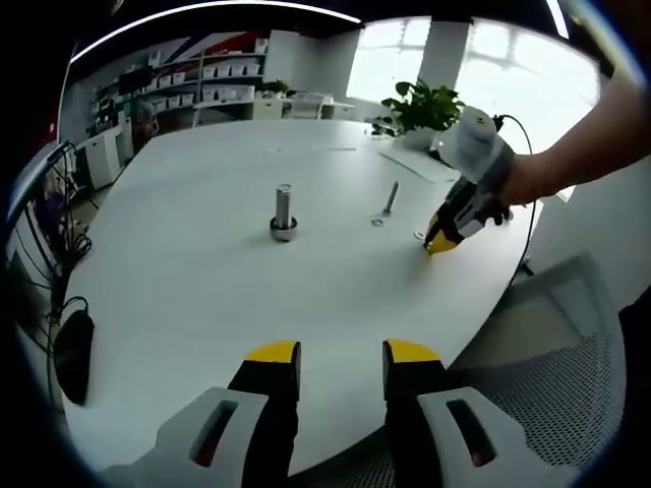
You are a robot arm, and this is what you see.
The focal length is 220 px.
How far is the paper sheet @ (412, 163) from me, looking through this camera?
669 mm

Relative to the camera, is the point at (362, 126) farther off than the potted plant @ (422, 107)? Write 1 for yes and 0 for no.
1

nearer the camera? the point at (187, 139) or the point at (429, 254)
the point at (429, 254)

